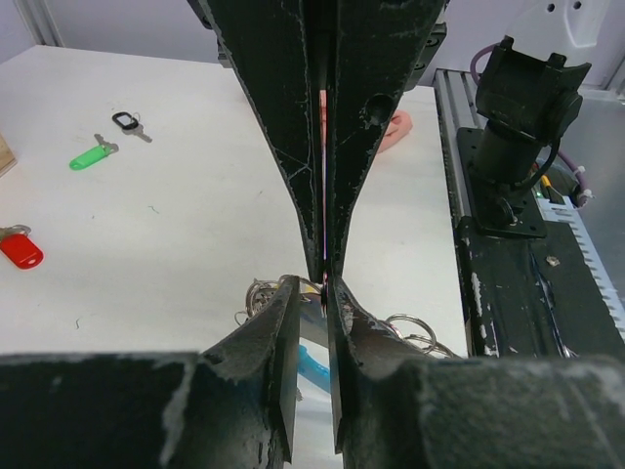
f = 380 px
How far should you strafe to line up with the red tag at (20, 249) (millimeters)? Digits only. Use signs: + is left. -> 264
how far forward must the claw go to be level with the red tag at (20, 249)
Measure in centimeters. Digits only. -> 12.7
